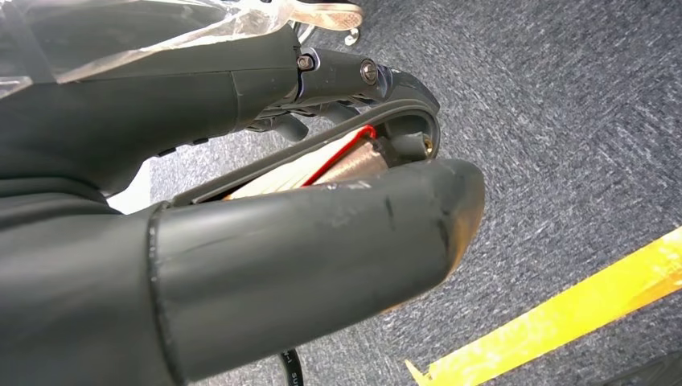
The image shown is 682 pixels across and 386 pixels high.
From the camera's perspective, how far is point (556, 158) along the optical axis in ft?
1.98

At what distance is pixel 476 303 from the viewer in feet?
2.04

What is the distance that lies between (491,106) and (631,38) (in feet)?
0.79

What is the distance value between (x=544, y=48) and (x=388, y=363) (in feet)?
2.31

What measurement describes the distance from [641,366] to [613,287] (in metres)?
0.10

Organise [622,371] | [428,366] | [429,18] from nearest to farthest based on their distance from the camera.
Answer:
1. [622,371]
2. [428,366]
3. [429,18]

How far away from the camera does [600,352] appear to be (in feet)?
1.62

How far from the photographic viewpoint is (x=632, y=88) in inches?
22.05

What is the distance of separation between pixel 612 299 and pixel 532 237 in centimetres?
13.8

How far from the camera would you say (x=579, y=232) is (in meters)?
0.55

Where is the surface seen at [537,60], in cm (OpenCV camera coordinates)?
(38.6, -25.5, 67.8)

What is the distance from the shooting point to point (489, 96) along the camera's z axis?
72.3 centimetres

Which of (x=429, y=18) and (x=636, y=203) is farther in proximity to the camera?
(x=429, y=18)

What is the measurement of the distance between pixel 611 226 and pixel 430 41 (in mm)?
583

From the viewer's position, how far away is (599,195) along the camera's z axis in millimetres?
548

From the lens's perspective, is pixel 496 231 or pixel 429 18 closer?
pixel 496 231

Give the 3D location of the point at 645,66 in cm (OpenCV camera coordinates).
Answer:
(49.3, -20.1, 55.8)

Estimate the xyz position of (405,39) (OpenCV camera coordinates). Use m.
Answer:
(0.172, -0.407, 0.929)

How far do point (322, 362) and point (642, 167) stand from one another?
722mm

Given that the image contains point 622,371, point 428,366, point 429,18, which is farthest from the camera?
point 429,18

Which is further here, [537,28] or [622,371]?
[537,28]

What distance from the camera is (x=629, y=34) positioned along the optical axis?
586mm

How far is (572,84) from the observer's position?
0.62 meters
